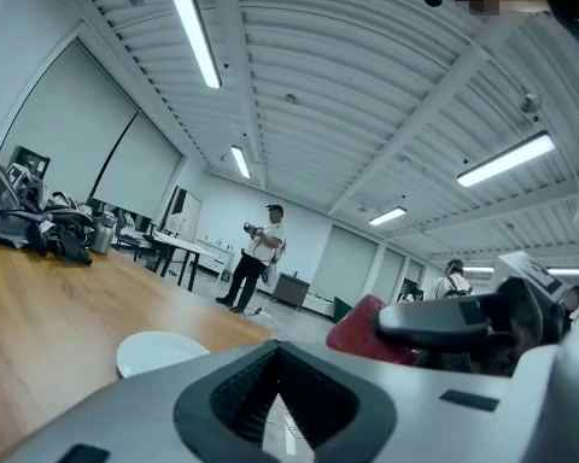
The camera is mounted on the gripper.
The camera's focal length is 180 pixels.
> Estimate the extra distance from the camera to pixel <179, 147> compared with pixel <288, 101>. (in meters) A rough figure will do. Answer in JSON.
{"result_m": 1.5}
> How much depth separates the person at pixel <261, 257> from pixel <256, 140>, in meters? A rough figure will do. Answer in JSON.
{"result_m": 0.4}
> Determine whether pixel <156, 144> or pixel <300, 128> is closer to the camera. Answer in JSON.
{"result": "pixel <300, 128>"}
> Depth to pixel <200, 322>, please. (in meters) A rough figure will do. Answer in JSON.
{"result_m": 0.4}
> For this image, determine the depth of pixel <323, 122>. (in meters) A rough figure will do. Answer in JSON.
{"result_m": 2.4}
